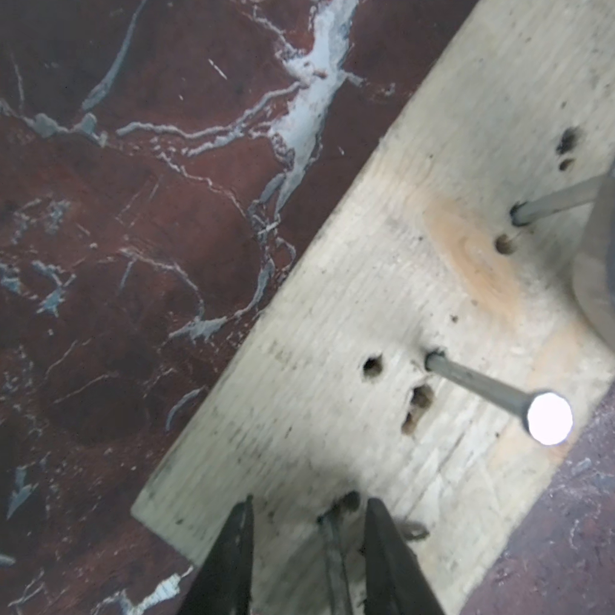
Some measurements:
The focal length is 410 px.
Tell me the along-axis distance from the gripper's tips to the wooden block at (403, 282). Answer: 0.027 m forward.
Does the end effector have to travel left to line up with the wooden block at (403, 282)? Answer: No
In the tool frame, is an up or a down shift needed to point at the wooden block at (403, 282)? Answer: Up.
